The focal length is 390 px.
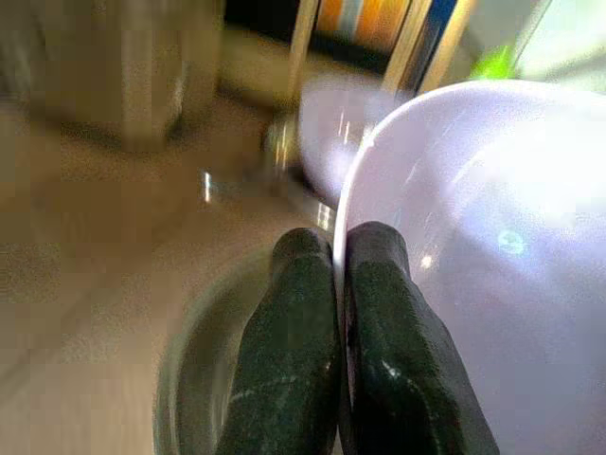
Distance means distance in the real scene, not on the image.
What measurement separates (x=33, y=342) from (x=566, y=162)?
0.724 feet

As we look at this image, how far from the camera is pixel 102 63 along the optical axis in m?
0.222

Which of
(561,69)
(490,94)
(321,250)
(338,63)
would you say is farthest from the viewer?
(561,69)

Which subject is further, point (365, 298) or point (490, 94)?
point (490, 94)

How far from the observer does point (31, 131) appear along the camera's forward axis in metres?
0.269

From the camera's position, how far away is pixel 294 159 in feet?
0.862

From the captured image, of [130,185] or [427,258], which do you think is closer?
[427,258]

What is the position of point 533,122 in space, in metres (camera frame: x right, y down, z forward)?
(0.077, -0.036, 0.129)

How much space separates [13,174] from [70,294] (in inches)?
4.20

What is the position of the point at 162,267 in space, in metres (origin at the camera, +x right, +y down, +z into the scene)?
(-0.077, 0.022, 0.203)

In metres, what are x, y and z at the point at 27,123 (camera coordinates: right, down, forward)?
(-0.196, -0.073, 0.266)

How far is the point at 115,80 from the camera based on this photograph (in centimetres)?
22.6

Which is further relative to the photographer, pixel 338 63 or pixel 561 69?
pixel 561 69

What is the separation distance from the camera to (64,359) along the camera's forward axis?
0.157 meters

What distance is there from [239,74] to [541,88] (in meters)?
0.276

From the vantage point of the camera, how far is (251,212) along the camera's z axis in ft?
0.826

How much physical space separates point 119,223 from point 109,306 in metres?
0.060

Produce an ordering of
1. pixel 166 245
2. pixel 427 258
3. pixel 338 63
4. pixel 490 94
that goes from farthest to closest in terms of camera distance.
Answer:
pixel 338 63, pixel 166 245, pixel 427 258, pixel 490 94

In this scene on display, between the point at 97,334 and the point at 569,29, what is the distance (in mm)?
516

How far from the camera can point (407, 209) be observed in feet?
0.447

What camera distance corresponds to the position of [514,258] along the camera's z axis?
0.144 metres

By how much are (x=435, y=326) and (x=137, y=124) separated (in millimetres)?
239

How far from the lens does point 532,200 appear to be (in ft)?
0.464
